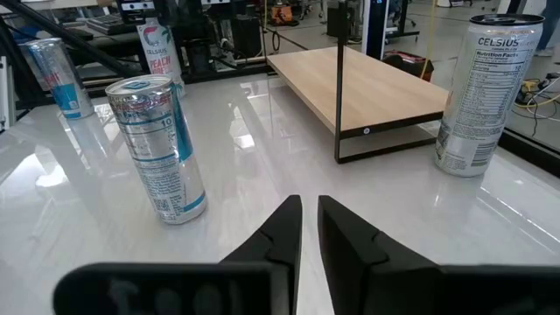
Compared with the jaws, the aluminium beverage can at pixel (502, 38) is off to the right.
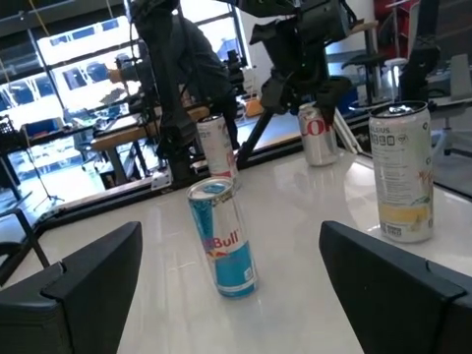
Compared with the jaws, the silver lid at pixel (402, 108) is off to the right.
